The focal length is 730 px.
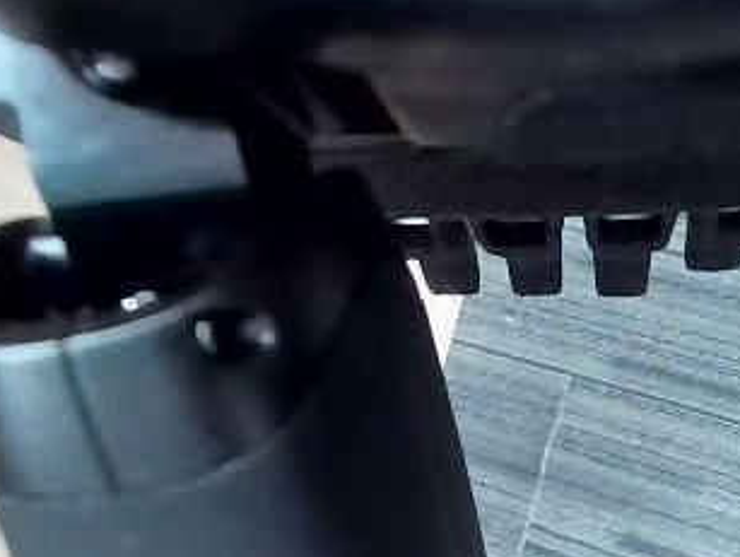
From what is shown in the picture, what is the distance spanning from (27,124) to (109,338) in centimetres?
1.8

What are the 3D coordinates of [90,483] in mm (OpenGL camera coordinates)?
(-20, -15, -58)

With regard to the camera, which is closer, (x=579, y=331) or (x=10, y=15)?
(x=10, y=15)

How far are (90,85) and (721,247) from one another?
7.5cm

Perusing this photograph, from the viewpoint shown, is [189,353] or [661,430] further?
[661,430]

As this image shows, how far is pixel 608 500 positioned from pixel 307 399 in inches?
22.17

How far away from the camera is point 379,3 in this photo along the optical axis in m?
0.051

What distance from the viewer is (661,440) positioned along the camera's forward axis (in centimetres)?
54.4

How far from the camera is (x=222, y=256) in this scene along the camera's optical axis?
0.058 metres

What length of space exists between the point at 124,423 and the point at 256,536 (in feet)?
0.042

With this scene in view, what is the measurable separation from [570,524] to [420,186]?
0.564 meters

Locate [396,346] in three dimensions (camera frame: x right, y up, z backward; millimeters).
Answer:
(2, -6, -66)

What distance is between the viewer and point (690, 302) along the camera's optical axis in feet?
1.795

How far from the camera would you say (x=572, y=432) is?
0.580 metres

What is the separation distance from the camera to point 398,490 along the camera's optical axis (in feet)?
0.212

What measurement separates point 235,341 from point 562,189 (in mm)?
34

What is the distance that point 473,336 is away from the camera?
2.082 ft

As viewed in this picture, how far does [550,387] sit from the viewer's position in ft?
1.950

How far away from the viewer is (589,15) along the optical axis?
4.9cm

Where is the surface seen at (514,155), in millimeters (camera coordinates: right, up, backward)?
(12, 10, -63)

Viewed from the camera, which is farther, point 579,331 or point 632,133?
point 579,331
